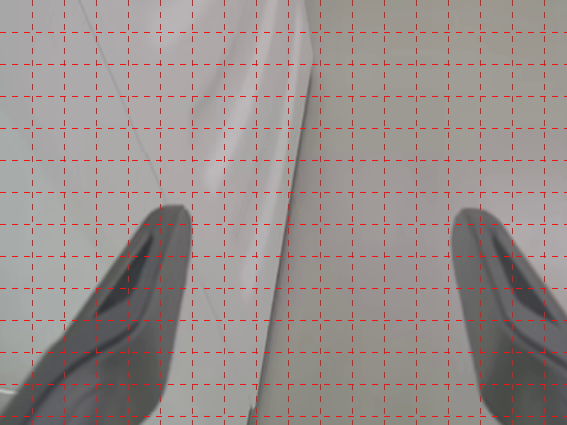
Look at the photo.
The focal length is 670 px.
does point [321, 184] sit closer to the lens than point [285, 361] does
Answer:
no
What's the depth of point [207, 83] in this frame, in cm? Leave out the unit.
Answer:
35.0
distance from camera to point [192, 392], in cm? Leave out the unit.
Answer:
33.4
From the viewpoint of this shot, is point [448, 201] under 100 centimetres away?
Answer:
yes
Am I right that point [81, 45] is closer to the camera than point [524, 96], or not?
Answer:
yes
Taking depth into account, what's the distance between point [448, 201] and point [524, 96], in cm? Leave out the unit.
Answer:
15.5
